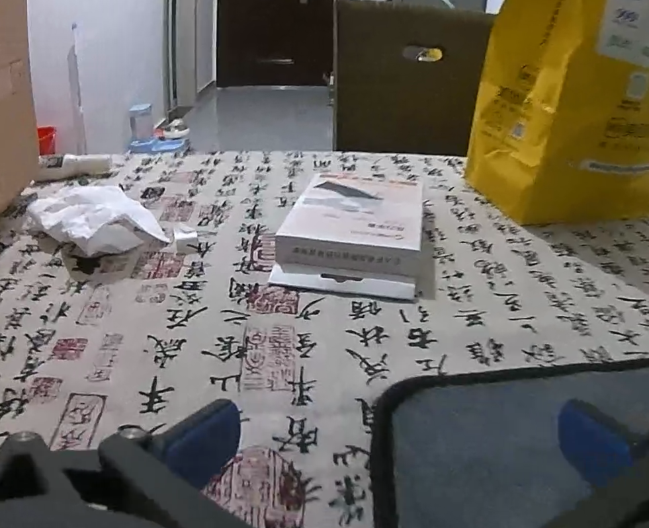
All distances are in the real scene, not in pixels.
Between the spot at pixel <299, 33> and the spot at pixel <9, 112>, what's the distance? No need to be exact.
Around 167 inches, point to point.
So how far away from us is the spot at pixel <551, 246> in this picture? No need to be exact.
Looks like 15 inches.
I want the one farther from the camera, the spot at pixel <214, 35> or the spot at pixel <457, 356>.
The spot at pixel <214, 35> is farther.
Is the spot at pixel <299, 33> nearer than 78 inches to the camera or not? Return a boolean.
false
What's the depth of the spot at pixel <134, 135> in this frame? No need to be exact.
102 inches, roughly.
